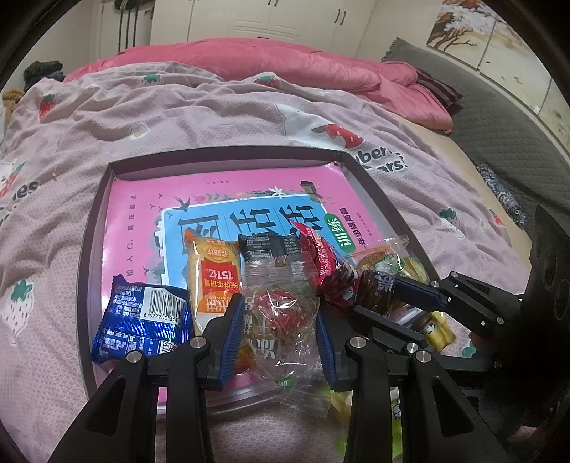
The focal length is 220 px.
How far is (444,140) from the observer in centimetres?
85.5

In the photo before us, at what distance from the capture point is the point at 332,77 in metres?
0.575

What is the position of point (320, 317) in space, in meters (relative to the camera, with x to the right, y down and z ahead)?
(0.019, 0.034, 0.098)

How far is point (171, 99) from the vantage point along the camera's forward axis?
289 millimetres

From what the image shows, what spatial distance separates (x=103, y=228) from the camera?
148 mm

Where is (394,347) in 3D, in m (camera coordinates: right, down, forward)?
(0.061, 0.055, 0.097)

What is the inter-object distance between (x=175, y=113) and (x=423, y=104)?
1.272m

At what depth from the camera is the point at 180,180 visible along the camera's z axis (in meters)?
0.210

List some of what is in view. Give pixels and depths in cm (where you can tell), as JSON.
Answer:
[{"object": "orange packet", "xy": [212, 274], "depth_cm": 12.7}, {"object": "clear packet", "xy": [281, 310]}, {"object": "blue packet", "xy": [142, 320], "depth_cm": 10.7}, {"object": "pink book", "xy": [150, 199], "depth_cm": 18.6}, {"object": "tray", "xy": [87, 256]}]

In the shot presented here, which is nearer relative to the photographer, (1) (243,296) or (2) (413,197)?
(1) (243,296)

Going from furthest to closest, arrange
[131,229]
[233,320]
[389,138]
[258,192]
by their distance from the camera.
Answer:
1. [389,138]
2. [258,192]
3. [131,229]
4. [233,320]

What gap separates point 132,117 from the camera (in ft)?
0.810

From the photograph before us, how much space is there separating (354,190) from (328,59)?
0.700 metres

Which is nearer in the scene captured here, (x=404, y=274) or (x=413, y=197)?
(x=404, y=274)

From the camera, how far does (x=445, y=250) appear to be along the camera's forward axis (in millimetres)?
231

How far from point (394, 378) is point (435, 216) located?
32.9cm

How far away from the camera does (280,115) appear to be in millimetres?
307

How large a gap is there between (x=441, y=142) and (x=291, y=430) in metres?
1.180
